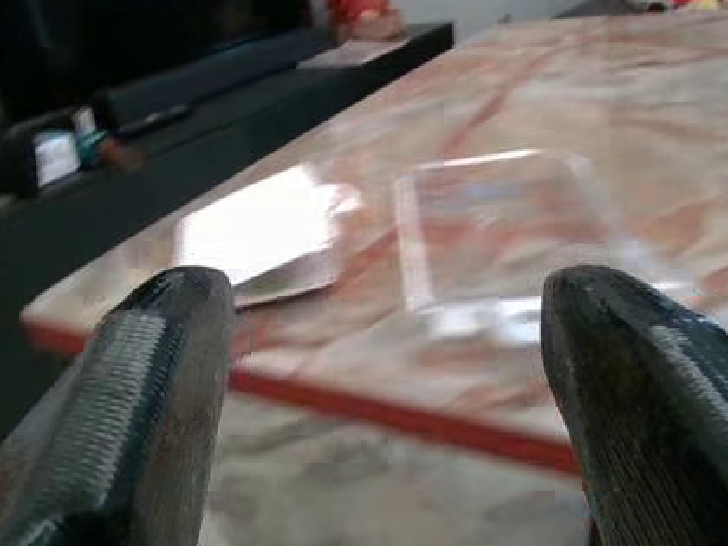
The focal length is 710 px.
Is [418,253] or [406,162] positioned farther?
[406,162]

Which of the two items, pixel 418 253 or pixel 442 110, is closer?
pixel 418 253

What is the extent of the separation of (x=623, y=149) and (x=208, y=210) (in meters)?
0.28

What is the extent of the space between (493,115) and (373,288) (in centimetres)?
30.8

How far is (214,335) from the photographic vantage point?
86 mm

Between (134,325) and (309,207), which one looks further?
(309,207)

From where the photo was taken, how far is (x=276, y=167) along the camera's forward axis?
54.3cm

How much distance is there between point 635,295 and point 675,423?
0.072ft

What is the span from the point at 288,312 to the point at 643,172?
0.24 m

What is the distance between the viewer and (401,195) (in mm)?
436

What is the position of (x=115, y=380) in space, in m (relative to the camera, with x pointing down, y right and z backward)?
(0.010, -0.023, -0.065)

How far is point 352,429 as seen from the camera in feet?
0.89

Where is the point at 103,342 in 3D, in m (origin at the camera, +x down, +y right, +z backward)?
(0.007, -0.026, -0.070)

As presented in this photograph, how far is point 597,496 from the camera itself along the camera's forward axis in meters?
0.09

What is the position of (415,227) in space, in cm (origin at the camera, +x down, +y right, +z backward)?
(-2.6, 2.8, -39.1)

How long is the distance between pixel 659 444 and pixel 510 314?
231 mm

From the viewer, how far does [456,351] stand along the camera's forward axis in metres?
0.28

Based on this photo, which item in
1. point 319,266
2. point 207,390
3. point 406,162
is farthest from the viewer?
point 406,162

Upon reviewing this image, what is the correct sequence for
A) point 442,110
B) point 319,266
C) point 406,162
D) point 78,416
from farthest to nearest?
point 442,110
point 406,162
point 319,266
point 78,416

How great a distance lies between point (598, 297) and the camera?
0.09 metres

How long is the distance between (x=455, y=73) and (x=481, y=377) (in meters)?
0.56

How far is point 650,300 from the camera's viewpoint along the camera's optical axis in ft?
0.27

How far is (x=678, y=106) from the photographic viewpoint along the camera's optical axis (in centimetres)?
54.0
